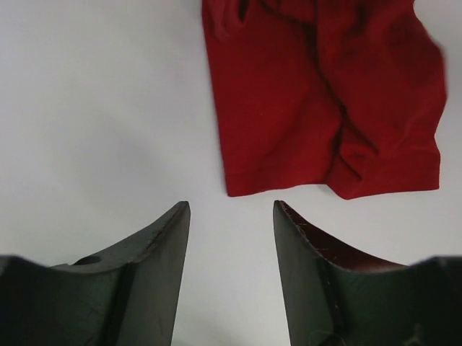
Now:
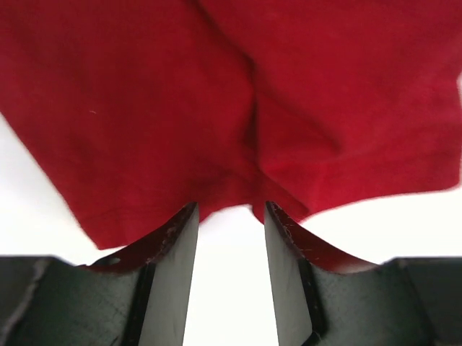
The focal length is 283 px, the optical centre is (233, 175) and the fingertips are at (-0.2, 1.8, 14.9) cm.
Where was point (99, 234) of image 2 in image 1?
[236, 186]
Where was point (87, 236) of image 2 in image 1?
[226, 188]
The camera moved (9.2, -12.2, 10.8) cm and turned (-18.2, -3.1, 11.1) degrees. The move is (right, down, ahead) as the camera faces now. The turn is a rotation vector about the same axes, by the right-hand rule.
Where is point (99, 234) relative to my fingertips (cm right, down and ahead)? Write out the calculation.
Same point in image 1: (236, 186)
Lens distortion: small
With the camera's turn undone = (236, 186) rotated by (18.2, 3.1, -11.1) degrees = (245, 92)
Parallax in x = 245 − 99 = 146 px
Pixels from centre = 245 − 233 = 12 px
Depth = (focal length × move right − pixels from centre × move ahead) / parallax = (283 × 9.2 − 12 × 10.8) / 146 = (2603.6 − 129.6) / 146 = 2474 / 146 = 16.9 cm
Right of the camera = (x − centre x) × depth / focal length = (99 − 233) × 16.9 / 283 = -8.0 cm
Down from the camera = (y − centre y) × depth / focal length = (234 − 175) × 16.9 / 283 = 3.5 cm
Offset = (right, down, depth) − fingertips = (-8.0, 3.5, 16.9) − (-0.2, 1.8, 14.9) = (-7.8, 1.7, 2.0) cm
Is that point where the fingertips would close? no
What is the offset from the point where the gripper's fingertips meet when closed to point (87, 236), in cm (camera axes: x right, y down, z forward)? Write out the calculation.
Same point in image 1: (226, 188)
Lens distortion: small
With the camera's turn undone = (226, 188) rotated by (18.2, 3.1, -11.1) degrees = (235, 96)
Parallax in x = 235 − 87 = 148 px
Pixels from centre = 235 − 233 = 2 px
Depth = (focal length × move right − pixels from centre × move ahead) / parallax = (283 × 9.2 − 2 × 10.8) / 148 = (2603.6 − 21.6) / 148 = 2582 / 148 = 17.4 cm
Right of the camera = (x − centre x) × depth / focal length = (87 − 233) × 17.4 / 283 = -9.0 cm
Down from the camera = (y − centre y) × depth / focal length = (236 − 175) × 17.4 / 283 = 3.8 cm
Offset = (right, down, depth) − fingertips = (-9.0, 3.8, 17.4) − (-0.2, 1.8, 14.9) = (-8.8, 2.0, 2.5) cm
Is that point where the fingertips would close? no
